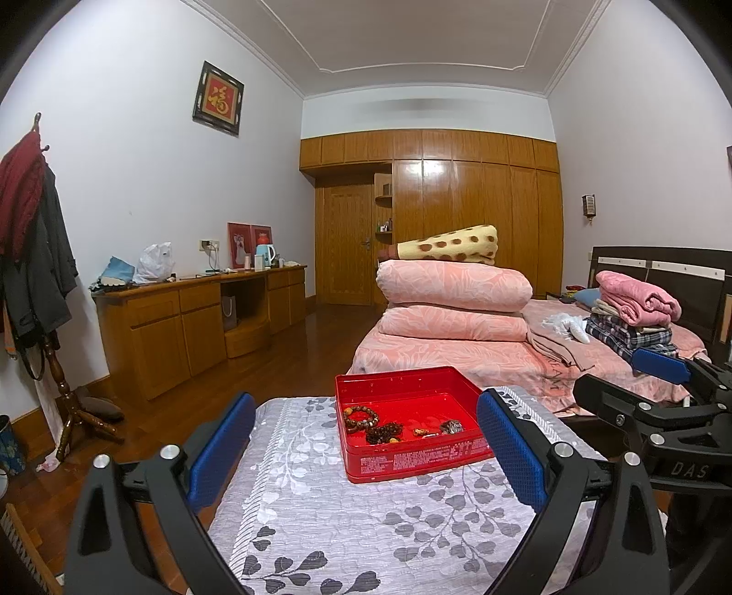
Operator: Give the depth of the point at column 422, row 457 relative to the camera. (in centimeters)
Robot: 33.4 cm
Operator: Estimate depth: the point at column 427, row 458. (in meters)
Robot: 0.337 m
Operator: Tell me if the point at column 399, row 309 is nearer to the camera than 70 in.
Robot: Yes
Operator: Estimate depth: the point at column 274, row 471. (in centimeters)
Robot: 34.0 cm
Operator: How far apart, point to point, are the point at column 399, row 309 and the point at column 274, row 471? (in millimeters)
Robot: 892 mm
